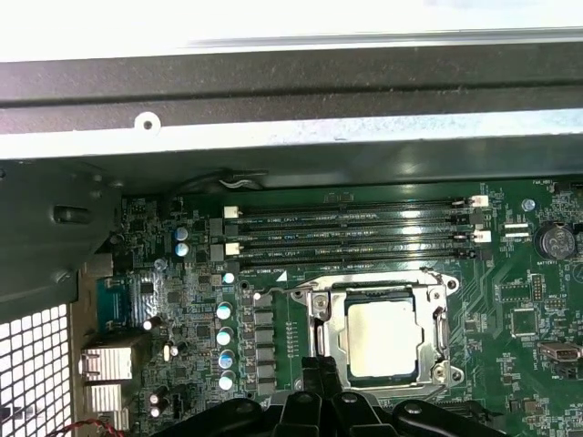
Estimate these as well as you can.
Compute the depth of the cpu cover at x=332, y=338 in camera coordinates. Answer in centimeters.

21.1 centimeters

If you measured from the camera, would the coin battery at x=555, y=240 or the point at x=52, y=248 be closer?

the point at x=52, y=248

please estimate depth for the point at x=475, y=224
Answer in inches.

8.1 inches

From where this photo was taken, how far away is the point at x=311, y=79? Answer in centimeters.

6.9 centimeters

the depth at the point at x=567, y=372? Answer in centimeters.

21.3 centimeters

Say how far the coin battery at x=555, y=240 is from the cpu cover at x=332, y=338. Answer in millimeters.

148 millimeters

